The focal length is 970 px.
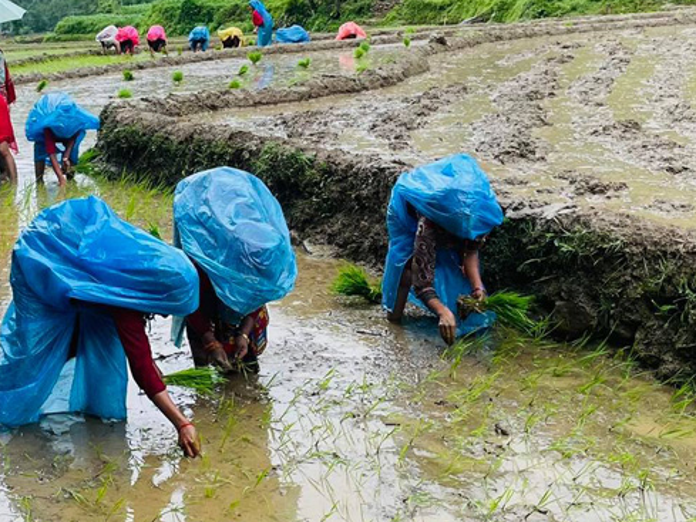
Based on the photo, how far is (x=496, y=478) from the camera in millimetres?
4127

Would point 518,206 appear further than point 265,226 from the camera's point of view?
Yes

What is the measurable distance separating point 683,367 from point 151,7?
2006 inches

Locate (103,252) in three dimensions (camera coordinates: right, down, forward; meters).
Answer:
(-0.98, -0.03, 3.81)

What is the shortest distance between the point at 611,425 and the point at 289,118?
7487 mm

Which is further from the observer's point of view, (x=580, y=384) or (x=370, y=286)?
(x=370, y=286)

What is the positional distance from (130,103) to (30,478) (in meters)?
8.42

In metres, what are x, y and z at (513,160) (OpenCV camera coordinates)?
(1.35, -0.86, 8.54)

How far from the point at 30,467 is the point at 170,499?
2.14ft

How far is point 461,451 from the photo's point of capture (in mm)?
4353

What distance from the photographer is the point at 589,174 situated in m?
7.86

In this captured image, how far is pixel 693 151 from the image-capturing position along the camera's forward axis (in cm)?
880

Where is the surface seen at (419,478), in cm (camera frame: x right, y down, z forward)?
(26, 86, 411)

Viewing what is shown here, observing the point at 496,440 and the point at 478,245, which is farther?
the point at 478,245

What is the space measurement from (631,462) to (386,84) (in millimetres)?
11444

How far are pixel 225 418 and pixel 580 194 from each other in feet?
11.3

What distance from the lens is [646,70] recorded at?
1518 cm

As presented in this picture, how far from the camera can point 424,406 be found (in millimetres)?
4820

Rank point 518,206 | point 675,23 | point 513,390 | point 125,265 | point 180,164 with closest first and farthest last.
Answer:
point 125,265 → point 513,390 → point 518,206 → point 180,164 → point 675,23

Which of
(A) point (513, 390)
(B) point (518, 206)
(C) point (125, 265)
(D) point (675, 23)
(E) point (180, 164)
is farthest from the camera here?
(D) point (675, 23)

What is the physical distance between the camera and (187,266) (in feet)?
12.8

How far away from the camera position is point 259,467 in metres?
4.17

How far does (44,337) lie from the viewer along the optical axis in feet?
13.5
